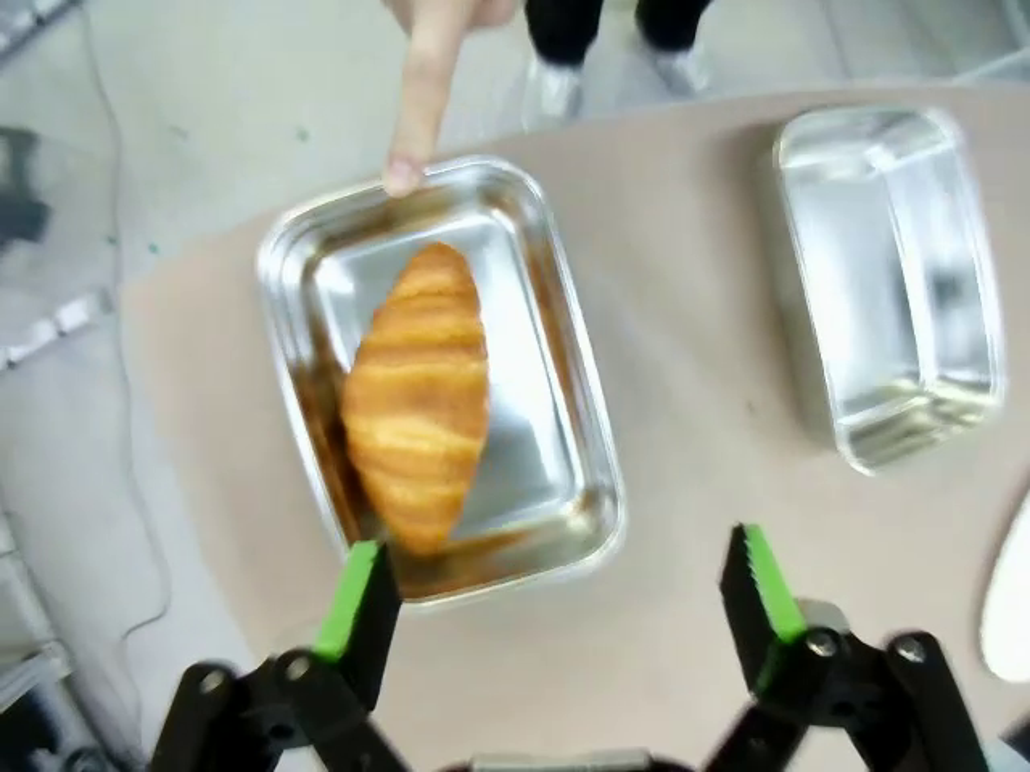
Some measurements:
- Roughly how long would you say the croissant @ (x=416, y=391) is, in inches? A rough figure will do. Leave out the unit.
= 6
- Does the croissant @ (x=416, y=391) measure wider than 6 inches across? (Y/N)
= N
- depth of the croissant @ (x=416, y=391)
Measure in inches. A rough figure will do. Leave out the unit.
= 10
